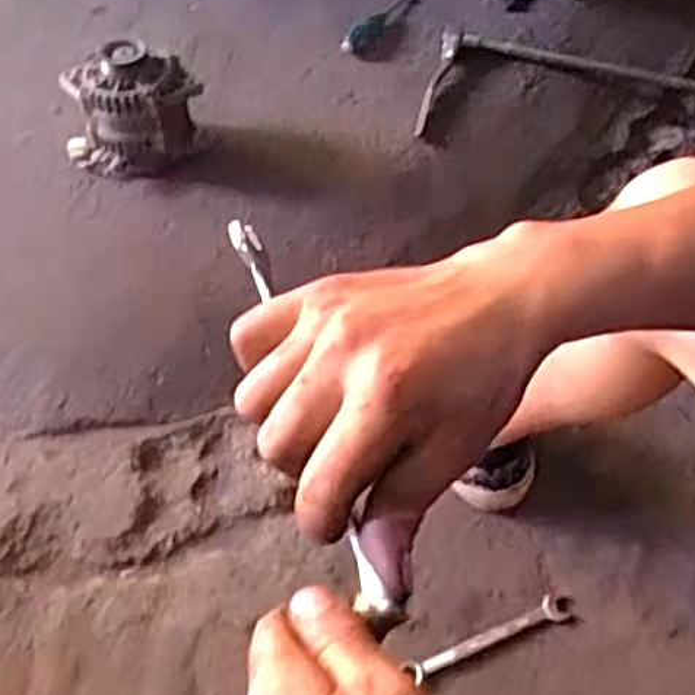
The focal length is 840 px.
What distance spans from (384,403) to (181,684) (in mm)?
601

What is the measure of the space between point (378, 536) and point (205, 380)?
0.691 metres

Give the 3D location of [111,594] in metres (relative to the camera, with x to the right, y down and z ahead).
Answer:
(-0.228, 0.237, 0.844)

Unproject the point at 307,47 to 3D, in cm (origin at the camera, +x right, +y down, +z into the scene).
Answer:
(-5.8, -43.6, 118.9)

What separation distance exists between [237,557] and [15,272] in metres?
0.440

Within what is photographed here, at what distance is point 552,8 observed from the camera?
122.0 cm

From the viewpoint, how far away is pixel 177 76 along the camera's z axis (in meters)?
0.990

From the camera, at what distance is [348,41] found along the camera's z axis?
1.196 m

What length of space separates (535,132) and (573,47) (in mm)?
202

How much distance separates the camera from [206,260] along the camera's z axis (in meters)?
1.023

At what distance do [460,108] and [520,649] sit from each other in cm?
66.5

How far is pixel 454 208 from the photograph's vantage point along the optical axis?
3.666 feet

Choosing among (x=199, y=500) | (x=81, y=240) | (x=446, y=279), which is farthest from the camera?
(x=81, y=240)

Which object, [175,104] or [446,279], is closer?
[446,279]

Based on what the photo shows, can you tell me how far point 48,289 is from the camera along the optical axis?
3.257 ft

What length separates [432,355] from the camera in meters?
0.302

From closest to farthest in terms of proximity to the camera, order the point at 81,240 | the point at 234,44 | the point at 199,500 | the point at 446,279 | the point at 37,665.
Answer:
the point at 446,279, the point at 37,665, the point at 199,500, the point at 81,240, the point at 234,44

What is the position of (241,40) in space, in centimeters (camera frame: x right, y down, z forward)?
(-15.1, -43.7, 116.0)

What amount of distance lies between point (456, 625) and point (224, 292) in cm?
45.1

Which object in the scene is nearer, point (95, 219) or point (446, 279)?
point (446, 279)

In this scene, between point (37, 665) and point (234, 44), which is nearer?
point (37, 665)

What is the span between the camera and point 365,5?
4.115 feet

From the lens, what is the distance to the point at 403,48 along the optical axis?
47.51 inches
